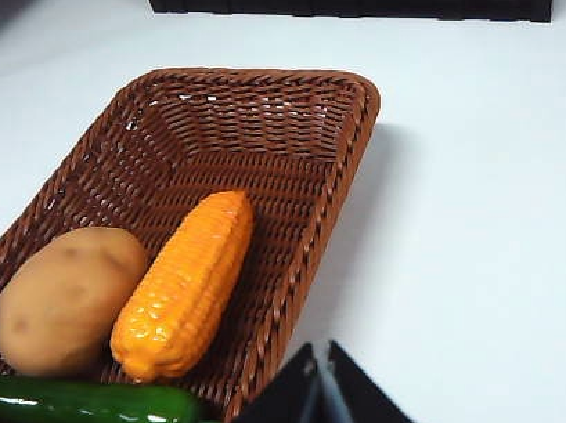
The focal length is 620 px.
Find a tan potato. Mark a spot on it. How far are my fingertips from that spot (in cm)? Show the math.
Where the fingertips would meet: at (326, 388), depth ≈ 12.3 cm
Tan potato: at (68, 299), depth ≈ 32.5 cm
Forward = object depth - fingertip depth = 32.5 - 12.3 = 20.2 cm
Right of the fingertips ≈ -13.2 cm
Down from the fingertips ≈ 0.2 cm
Distance = √(forward² + right² + down²) = √(20.2² + (-13.2)² + 0.2²) = 24.1 cm
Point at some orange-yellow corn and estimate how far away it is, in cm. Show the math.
Location: (186, 282)
Edges: (153, 262), (225, 309)
Apparent size = √((225 - 153)² + (309 - 262)²) = 86 px
Real size ≈ 4.6 cm
Depth = focal length × real size / apparent size = 620 × 4.6 / 86 = 33.2 cm
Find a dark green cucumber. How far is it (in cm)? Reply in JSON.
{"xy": [47, 404], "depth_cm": 30.8}
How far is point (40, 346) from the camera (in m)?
0.322
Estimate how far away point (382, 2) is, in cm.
57.3
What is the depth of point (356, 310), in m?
0.371
